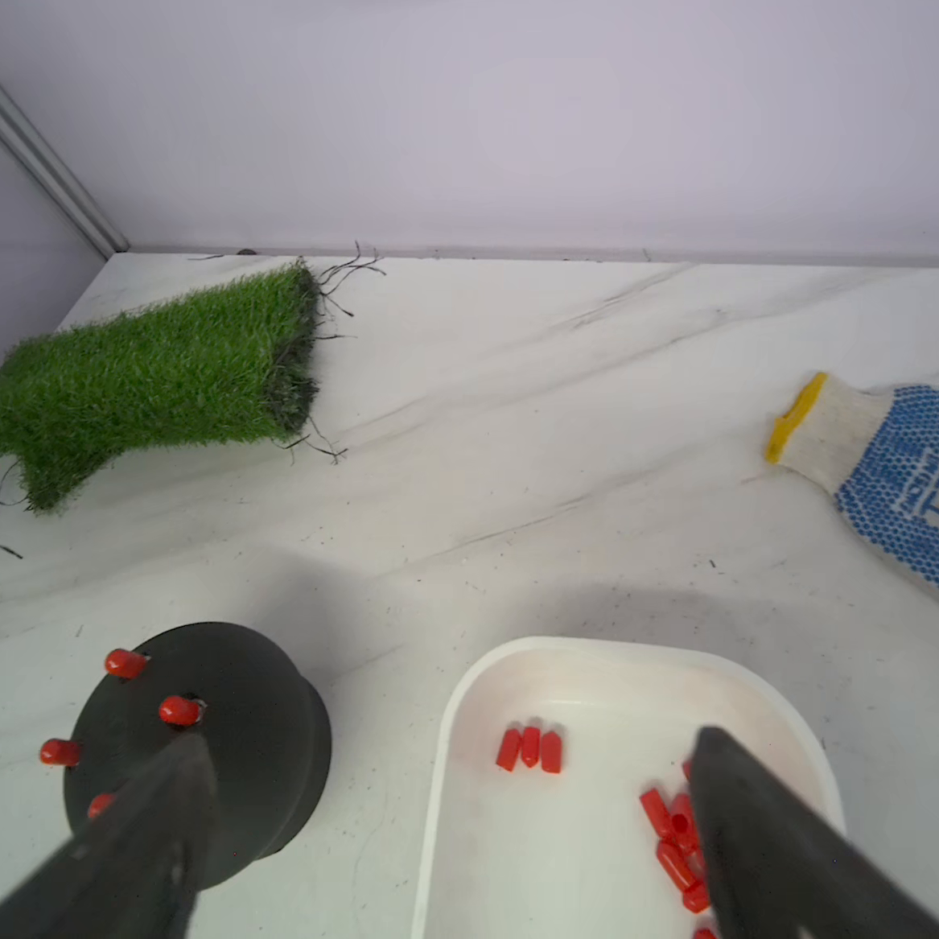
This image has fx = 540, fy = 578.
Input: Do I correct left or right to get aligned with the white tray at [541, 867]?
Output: right
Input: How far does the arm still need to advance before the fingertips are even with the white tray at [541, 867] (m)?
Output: around 0.096 m
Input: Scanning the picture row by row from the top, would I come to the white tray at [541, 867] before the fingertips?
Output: no
